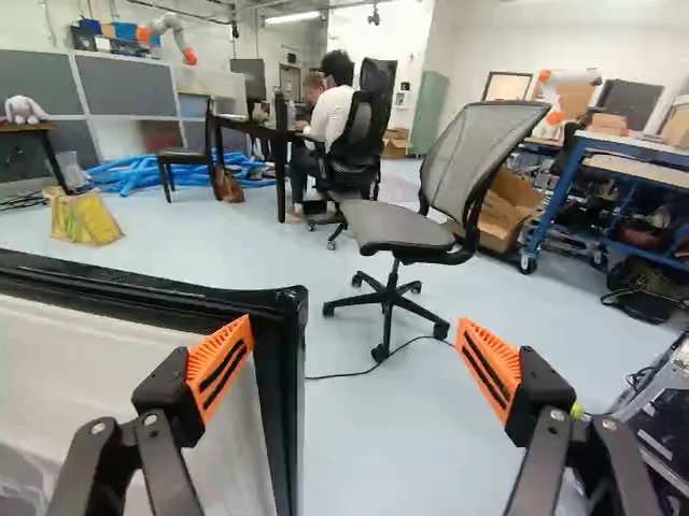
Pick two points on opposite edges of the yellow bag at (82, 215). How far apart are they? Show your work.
Real span ~ 36.2 cm
Edge pixels: (80, 244), (85, 191)
Span in the image = sqrt((85 - 80)**2 + (244 - 191)**2) = 53 px
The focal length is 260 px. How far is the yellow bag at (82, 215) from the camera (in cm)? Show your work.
Depth = focal length * real span / span in the image = 260 * 36.2 / 53 = 177.6 cm
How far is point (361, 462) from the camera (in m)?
0.81
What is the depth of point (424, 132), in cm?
669.5
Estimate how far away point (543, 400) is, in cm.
11.1
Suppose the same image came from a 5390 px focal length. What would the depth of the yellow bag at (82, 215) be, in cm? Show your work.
Depth = focal length * real span / span in the image = 5390 * 36.2 / 53 = 3681.5 cm
